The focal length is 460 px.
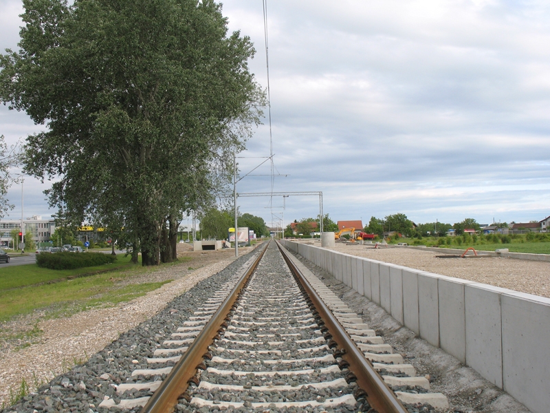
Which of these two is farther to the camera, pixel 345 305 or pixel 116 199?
pixel 116 199

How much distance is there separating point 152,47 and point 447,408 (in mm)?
23948

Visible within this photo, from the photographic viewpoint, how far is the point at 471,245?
3719 cm

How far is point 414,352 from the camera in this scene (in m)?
6.48

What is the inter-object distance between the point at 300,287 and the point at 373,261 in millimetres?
3789

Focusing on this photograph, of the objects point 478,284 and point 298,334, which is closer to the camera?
point 478,284

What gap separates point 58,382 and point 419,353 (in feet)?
15.0

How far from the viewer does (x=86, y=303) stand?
13023mm

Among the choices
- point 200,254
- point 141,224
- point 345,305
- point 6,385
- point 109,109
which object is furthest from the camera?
point 200,254

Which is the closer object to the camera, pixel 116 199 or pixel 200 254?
pixel 116 199

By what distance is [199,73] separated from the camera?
79.3ft

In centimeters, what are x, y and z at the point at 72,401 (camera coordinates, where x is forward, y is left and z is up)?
(454, 199, -192)

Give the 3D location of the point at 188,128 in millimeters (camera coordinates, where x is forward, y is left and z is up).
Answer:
(24328, 4556, 4120)

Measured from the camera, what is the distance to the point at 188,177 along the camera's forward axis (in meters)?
24.8

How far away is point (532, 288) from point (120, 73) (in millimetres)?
22129

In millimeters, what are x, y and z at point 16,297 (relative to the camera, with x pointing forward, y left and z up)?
(18859, 10596, -3729)

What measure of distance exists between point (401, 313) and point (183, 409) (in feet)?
16.1

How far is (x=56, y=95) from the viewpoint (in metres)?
24.8

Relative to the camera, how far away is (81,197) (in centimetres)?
2659

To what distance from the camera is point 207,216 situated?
33.9 metres

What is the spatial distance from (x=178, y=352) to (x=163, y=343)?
0.76 m

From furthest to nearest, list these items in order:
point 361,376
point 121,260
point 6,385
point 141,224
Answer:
point 121,260, point 141,224, point 6,385, point 361,376

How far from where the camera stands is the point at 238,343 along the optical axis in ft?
22.1
